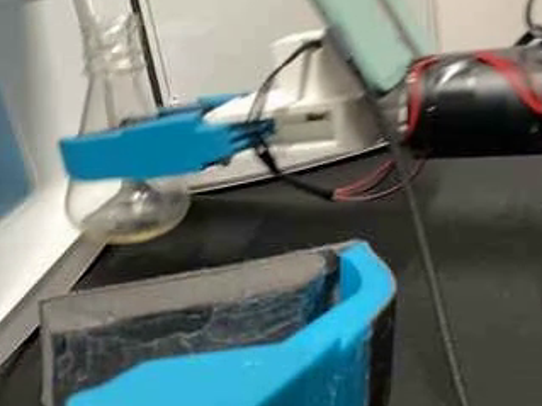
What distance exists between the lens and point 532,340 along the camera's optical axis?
0.390 meters

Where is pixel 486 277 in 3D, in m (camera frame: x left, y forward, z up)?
(-0.127, 0.450, -0.044)

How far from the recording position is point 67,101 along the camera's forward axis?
0.594 m

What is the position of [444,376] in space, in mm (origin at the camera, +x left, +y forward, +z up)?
(-85, 376, -85)

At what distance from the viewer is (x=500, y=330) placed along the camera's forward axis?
402 mm

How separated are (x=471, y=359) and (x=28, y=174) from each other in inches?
15.72

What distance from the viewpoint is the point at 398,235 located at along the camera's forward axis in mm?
516

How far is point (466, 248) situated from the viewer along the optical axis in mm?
485

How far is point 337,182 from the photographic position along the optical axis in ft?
2.009

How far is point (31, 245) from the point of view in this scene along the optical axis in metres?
0.540

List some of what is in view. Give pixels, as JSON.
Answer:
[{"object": "flask", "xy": [133, 211]}]

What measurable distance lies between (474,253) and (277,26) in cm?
25.1

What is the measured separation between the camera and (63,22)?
566 mm

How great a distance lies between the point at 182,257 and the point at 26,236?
11.7 centimetres
